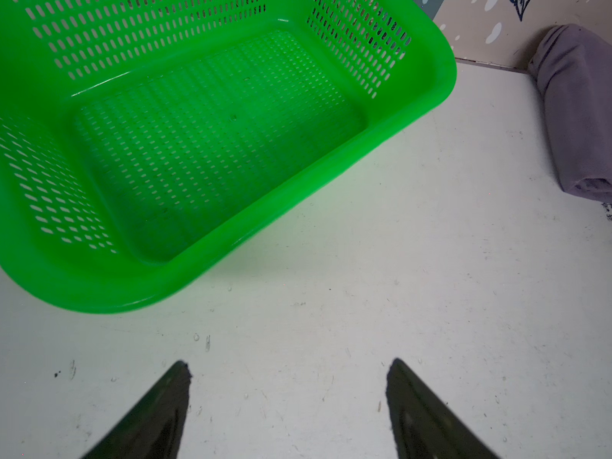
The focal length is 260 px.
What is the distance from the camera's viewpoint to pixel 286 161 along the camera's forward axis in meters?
0.28

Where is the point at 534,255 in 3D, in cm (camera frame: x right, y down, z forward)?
(27.4, 2.9, 33.5)

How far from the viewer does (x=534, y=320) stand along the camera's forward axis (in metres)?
0.31

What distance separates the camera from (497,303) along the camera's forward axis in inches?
11.82

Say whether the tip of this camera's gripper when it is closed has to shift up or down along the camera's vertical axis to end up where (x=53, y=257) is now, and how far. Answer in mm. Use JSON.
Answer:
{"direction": "up", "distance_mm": 35}

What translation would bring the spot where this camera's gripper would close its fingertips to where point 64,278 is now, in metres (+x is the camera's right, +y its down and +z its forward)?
(-0.115, -0.026, 0.027)

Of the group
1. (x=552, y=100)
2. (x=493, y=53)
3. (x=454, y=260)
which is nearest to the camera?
(x=454, y=260)

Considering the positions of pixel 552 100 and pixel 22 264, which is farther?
pixel 552 100

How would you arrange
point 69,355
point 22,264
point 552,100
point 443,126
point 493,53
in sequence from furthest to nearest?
point 493,53 → point 552,100 → point 443,126 → point 69,355 → point 22,264

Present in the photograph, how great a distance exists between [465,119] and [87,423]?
516mm

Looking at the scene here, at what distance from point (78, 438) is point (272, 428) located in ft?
0.46

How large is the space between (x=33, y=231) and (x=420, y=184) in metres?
0.35

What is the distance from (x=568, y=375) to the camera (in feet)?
0.97

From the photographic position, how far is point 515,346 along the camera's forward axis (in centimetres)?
28.9

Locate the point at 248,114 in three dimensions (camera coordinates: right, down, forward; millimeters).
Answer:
(-66, -121, 285)

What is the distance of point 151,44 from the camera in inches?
10.18

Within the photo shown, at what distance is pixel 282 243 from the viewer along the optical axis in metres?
0.26

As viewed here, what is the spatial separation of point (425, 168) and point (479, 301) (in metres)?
0.15

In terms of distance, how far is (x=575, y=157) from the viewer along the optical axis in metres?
0.38

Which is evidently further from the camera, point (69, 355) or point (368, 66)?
point (368, 66)

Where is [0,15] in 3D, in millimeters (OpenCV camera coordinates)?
(-229, -150, 172)

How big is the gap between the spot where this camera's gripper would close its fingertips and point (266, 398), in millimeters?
146

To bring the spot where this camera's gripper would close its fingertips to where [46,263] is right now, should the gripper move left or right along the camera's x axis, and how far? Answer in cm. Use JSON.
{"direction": "left", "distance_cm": 12.4}

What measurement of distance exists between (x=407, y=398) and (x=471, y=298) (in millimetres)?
256

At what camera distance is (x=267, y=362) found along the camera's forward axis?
8.71 inches

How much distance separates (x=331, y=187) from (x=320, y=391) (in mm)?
186
